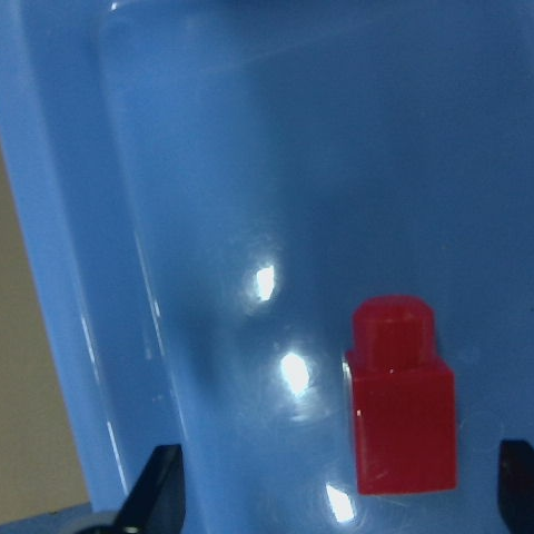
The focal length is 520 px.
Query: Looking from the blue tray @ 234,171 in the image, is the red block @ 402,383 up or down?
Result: Down
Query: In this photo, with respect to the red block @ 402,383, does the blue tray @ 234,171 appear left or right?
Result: Left
